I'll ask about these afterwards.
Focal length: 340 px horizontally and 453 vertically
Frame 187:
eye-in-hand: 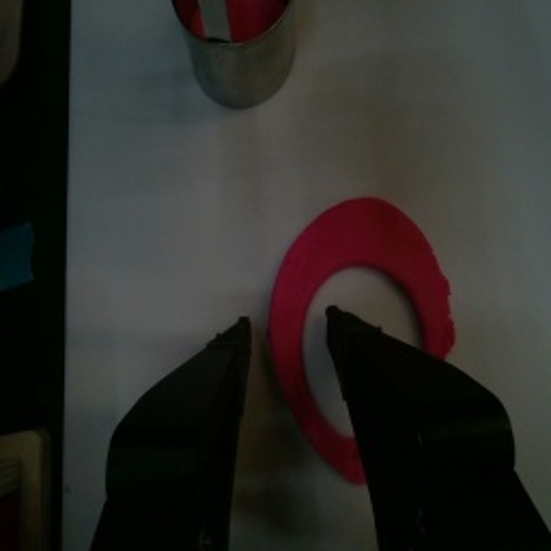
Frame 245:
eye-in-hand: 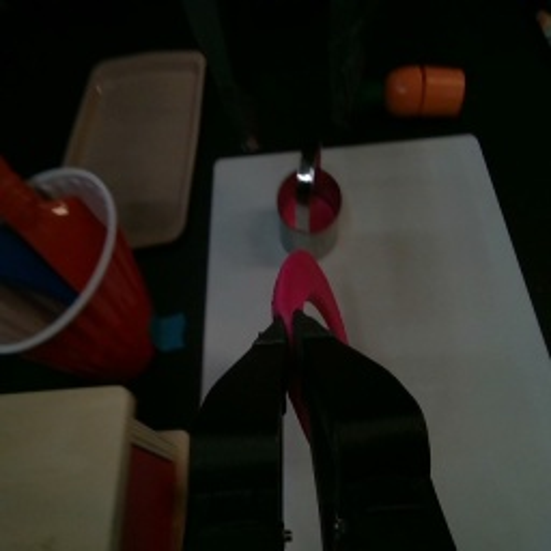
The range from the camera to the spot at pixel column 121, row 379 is 285 millimetres.
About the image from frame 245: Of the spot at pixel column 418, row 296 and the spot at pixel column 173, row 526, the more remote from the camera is the spot at pixel column 418, row 296.
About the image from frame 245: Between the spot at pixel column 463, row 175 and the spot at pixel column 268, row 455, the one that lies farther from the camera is the spot at pixel column 463, row 175.
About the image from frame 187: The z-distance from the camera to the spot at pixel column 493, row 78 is 163 millimetres.
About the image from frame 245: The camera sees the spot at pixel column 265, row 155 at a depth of 370 millimetres.
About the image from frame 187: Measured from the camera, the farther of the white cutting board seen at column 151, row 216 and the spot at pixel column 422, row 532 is the white cutting board seen at column 151, row 216.
